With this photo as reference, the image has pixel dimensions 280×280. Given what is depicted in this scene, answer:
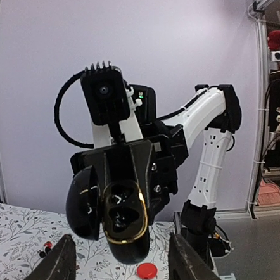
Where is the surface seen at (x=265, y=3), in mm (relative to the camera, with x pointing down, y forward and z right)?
(-408, 494, 392)

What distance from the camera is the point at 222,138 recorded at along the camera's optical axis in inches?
18.98

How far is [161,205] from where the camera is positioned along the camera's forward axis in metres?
0.18

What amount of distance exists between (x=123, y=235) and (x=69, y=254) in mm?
28

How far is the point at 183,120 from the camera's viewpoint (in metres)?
0.37

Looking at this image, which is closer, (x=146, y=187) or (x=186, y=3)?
(x=146, y=187)

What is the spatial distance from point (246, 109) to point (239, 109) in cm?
23.1

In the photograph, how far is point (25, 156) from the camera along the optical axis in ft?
2.50

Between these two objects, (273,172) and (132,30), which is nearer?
(132,30)

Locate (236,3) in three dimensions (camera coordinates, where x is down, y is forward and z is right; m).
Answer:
(-0.475, 0.612, 0.354)

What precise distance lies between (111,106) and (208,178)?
0.38 meters

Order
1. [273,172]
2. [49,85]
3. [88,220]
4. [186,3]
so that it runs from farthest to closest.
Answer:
1. [273,172]
2. [49,85]
3. [186,3]
4. [88,220]

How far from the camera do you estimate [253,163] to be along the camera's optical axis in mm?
705

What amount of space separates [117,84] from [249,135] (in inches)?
25.85

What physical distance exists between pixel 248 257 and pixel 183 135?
16.79 inches

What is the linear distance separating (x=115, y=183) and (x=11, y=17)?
0.90m

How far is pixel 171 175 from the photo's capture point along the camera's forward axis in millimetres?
211

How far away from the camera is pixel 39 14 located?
26.00 inches

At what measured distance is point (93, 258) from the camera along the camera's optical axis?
0.51 meters

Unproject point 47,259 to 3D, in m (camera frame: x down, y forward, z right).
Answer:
(0.045, 0.068, -0.034)

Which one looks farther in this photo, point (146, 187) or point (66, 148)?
point (66, 148)

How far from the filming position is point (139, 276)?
44.1cm

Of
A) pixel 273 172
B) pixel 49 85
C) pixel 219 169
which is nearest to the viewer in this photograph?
pixel 219 169
